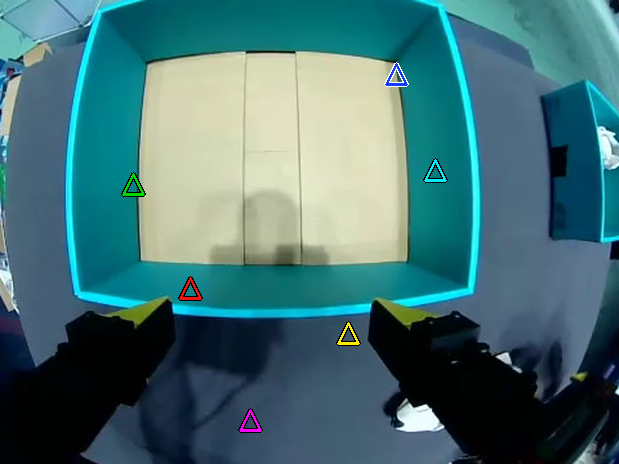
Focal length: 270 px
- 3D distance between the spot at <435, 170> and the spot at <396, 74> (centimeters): 15.8
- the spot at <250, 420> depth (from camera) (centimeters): 36.7
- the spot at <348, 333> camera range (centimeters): 36.4
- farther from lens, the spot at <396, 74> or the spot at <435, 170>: spot at <396, 74>
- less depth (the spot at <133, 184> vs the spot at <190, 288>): spot at <190, 288>
